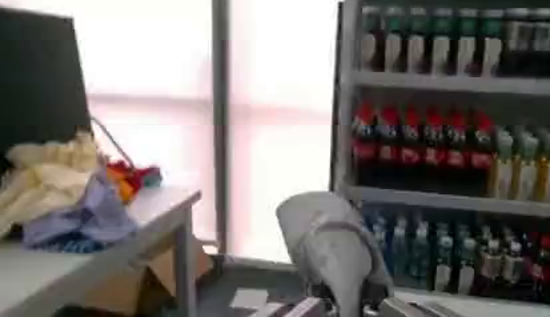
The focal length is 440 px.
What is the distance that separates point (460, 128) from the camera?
1300 mm

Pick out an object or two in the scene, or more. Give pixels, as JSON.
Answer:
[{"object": "shirt", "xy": [333, 245]}]

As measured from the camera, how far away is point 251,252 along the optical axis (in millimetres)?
2266

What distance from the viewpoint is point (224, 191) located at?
218.9 cm

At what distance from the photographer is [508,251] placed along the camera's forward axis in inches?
50.83

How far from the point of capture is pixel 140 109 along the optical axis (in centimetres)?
227.8

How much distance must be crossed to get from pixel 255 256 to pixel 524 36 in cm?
158.3

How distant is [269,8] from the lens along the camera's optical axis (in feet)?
6.59

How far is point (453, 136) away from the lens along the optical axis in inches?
51.06

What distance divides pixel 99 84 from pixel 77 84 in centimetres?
121.6

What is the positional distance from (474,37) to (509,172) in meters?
0.41

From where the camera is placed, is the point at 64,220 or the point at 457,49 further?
the point at 457,49

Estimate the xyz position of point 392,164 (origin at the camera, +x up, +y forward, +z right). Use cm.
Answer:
(-1.9, 135.4, 37.0)

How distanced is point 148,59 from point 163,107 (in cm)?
23.5

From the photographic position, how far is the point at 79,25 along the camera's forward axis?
2.27m

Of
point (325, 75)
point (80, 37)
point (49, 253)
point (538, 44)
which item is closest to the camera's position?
point (49, 253)

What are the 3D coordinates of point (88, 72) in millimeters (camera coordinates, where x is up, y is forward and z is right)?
(422, 2311, -916)

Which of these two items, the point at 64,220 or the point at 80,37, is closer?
the point at 64,220
